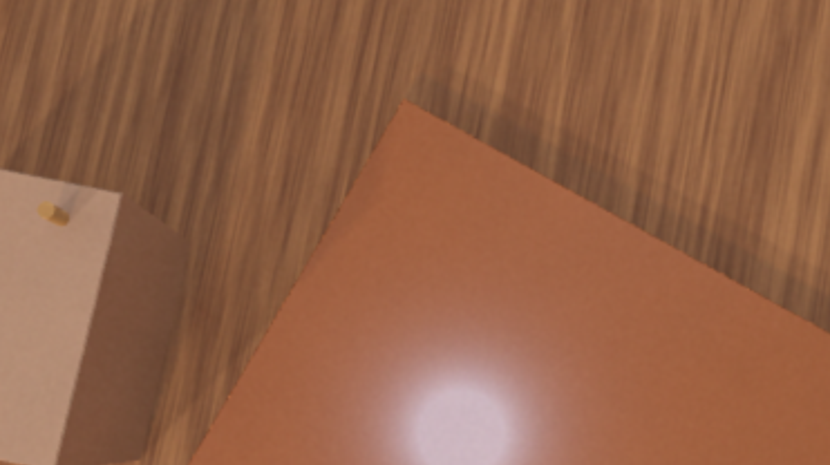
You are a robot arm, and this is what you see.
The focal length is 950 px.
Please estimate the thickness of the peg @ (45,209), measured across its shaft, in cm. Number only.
0.4

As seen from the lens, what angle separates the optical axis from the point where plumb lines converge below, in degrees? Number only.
11

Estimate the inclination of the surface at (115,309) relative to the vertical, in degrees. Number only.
0

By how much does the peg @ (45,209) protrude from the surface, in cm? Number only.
1.0

